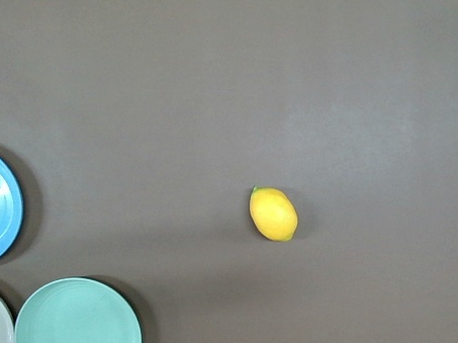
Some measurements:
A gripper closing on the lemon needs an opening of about 2.8 inches.
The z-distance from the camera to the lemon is 22.0 inches.
